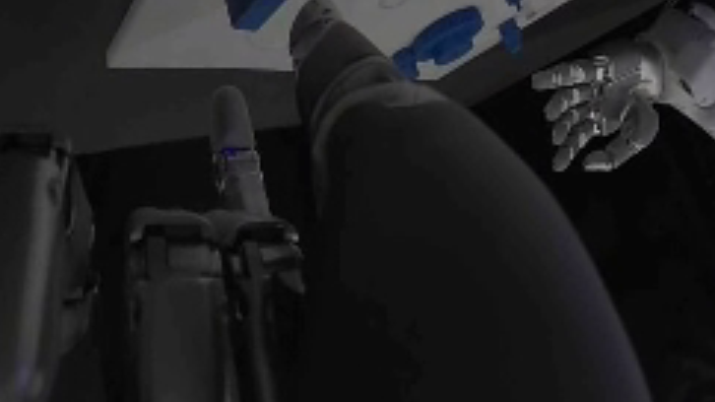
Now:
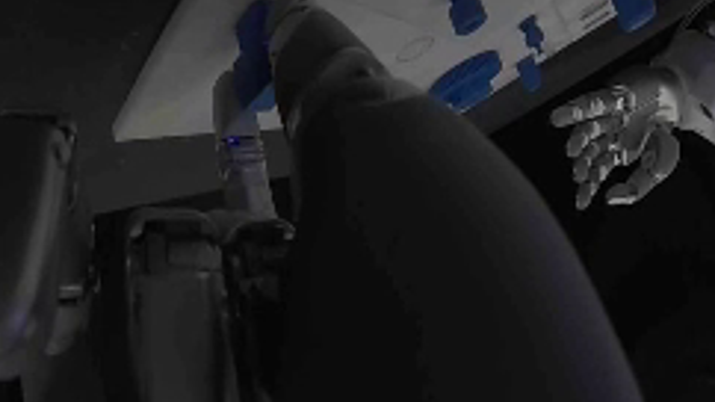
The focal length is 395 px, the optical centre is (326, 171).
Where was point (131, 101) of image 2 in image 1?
[125, 28]
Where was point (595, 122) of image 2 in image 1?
[575, 89]
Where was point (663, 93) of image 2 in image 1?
[644, 67]
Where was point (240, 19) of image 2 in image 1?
out of view
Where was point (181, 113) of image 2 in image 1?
[174, 44]
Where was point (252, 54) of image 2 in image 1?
out of view
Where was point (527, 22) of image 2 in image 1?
out of view
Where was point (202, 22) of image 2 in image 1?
out of view
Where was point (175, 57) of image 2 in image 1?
out of view
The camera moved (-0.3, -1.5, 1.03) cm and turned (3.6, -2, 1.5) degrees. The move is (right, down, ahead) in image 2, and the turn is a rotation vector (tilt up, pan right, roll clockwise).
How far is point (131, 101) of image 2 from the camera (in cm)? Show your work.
In image 1: (125, 28)
Lens distortion: too large to triangulate
Depth by eye ≈ 15.4 cm
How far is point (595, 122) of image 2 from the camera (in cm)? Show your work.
In image 1: (575, 89)
Lens distortion: too large to triangulate
Depth by eye ≈ 38.1 cm
